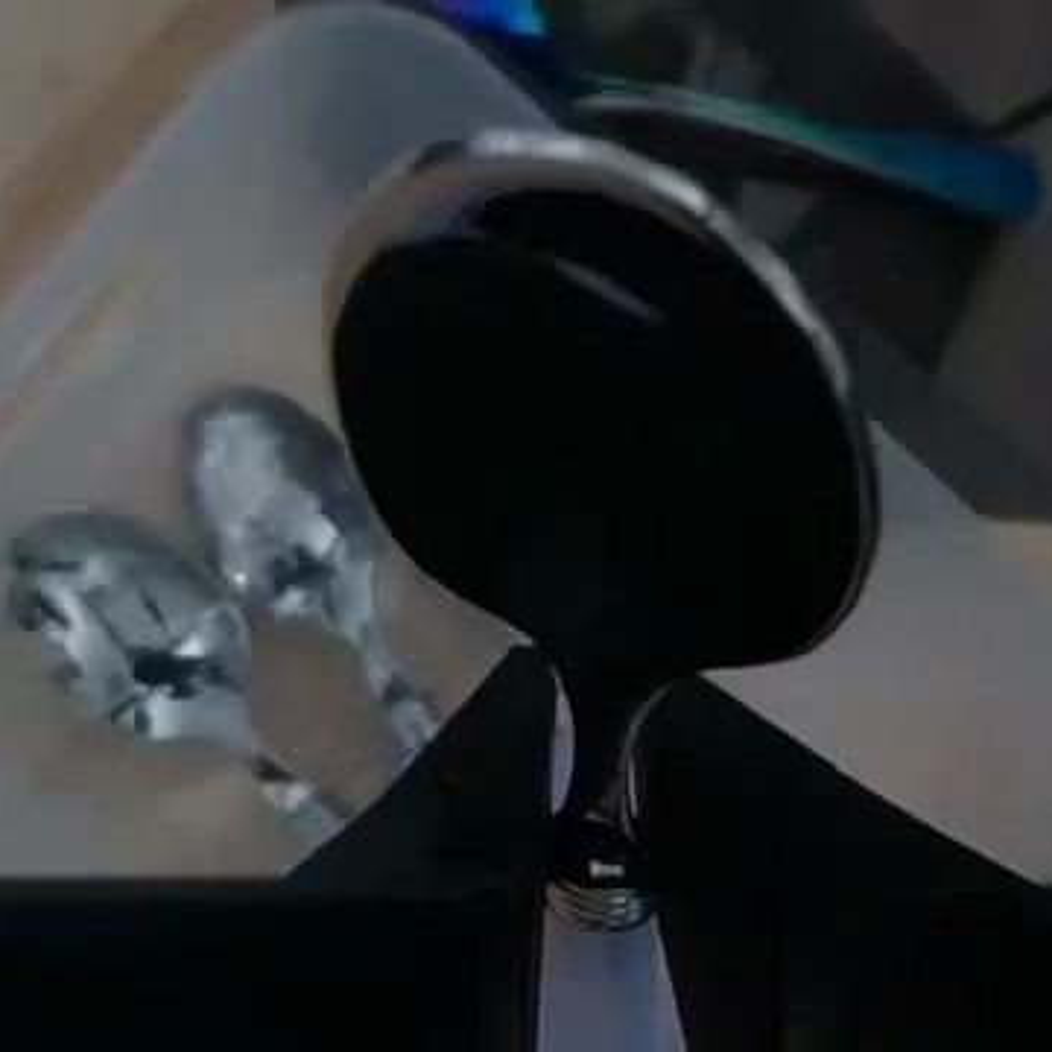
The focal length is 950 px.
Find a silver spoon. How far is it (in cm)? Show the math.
Position in the image: (141, 626)
Edges: (127, 730), (243, 623)
Size in pixels = sqrt((243 - 127)^2 + (730 - 623)^2) = 158 px
Actual size: about 2.9 cm
Depth = focal length * actual size / size in pixels = 950 * 2.9 / 158 = 17.4 cm
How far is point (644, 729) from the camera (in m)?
0.090
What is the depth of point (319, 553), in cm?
19.3
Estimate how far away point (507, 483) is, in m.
0.097
